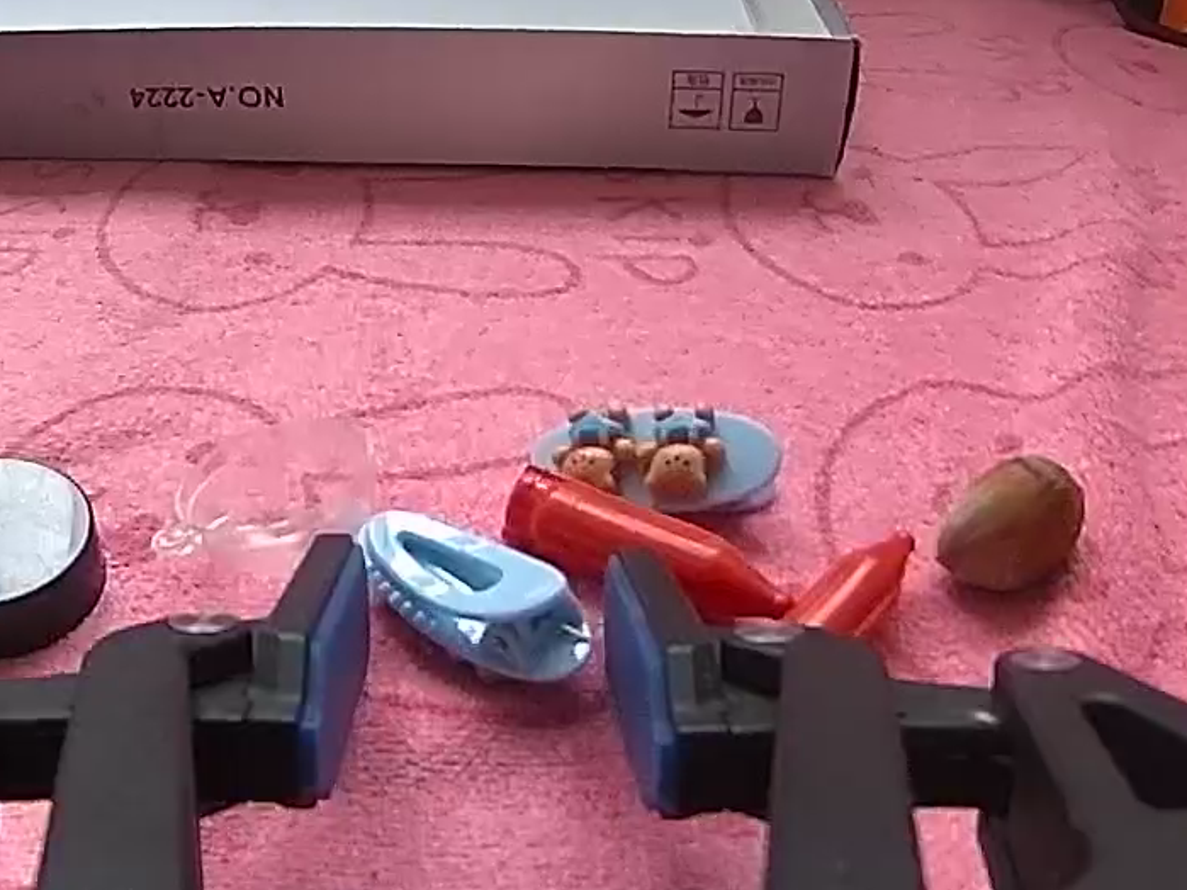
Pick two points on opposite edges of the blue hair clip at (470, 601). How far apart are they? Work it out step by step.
Physical size ≈ 1.6 cm
Edge pixels: (450, 651), (495, 542)
Size in pixels = sqrt((495 - 450)^2 + (651 - 542)^2) = 118 px
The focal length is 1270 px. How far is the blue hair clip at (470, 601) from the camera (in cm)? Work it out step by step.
Depth = focal length * physical size / size in pixels = 1270 * 1.6 / 118 = 17.2 cm
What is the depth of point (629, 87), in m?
0.289
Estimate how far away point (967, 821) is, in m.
0.134
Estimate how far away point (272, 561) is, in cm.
18.8
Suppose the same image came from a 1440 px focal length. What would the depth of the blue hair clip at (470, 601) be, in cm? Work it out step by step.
Depth = focal length * physical size / size in pixels = 1440 * 1.6 / 118 = 19.5 cm
